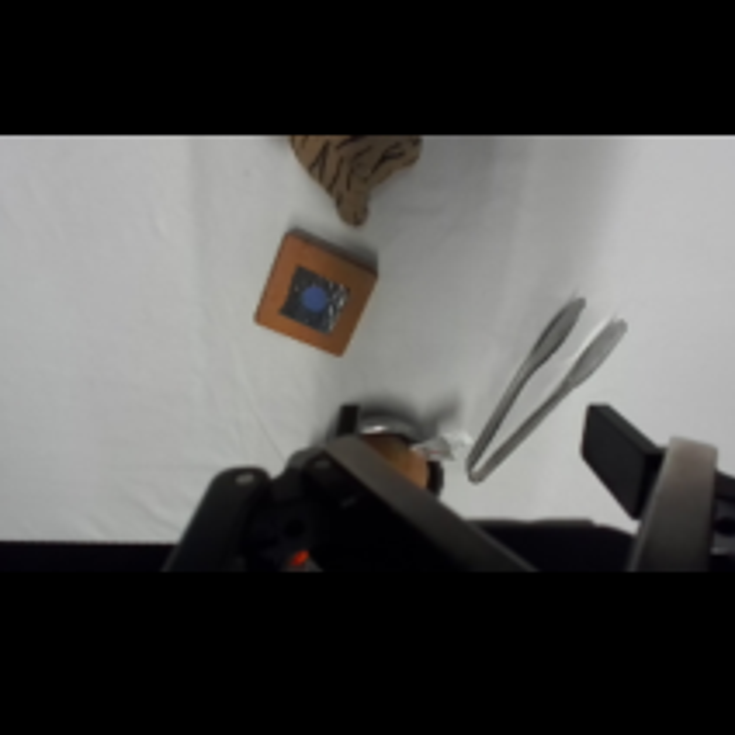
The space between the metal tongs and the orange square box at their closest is 18.6 cm.
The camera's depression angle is 67°.
